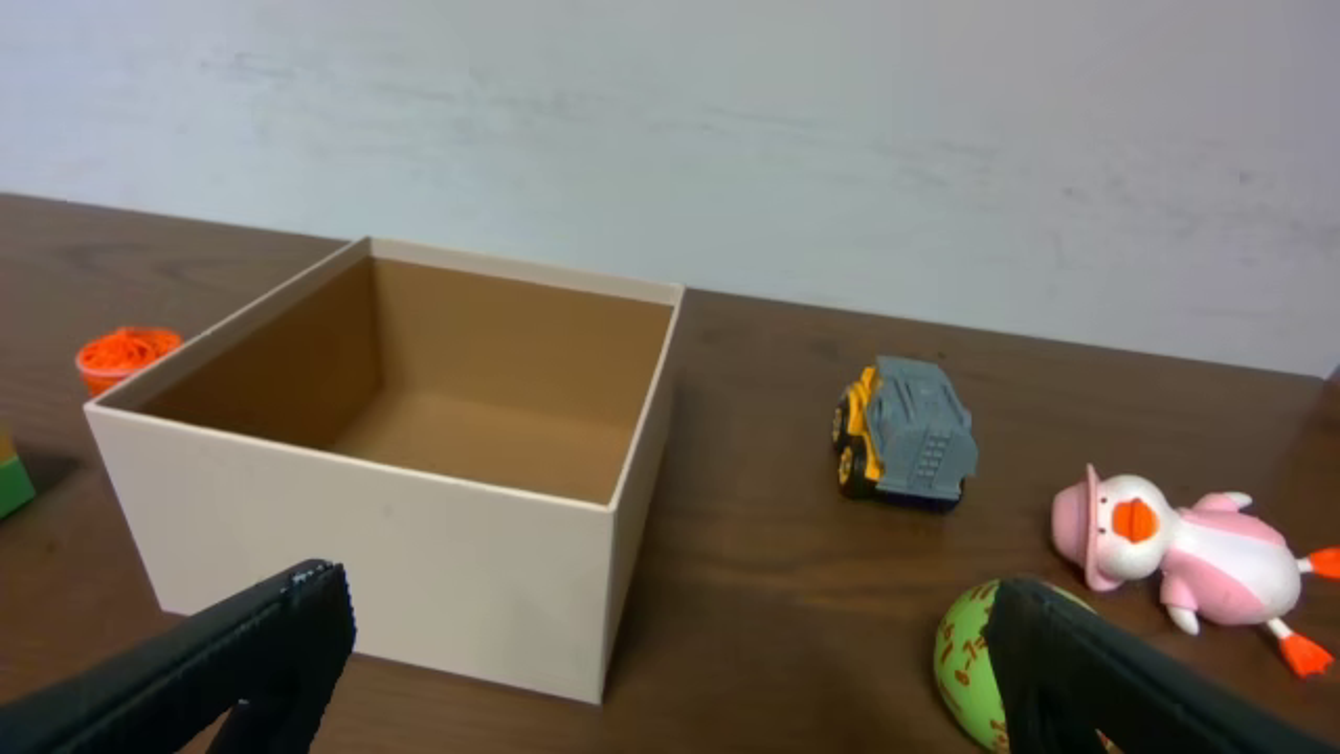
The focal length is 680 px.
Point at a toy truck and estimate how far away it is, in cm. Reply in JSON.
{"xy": [905, 442], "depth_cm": 34.1}
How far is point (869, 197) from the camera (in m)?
0.55
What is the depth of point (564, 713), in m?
0.26
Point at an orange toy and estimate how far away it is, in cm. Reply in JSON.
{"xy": [128, 348], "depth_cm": 39.4}
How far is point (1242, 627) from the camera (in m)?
0.33
